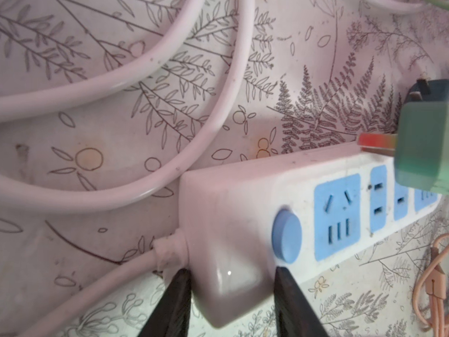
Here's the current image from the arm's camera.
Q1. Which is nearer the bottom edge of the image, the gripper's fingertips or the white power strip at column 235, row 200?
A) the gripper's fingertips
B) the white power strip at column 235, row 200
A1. A

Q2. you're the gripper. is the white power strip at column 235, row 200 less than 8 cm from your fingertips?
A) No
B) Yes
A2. B

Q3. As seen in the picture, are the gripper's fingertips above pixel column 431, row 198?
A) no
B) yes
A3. A

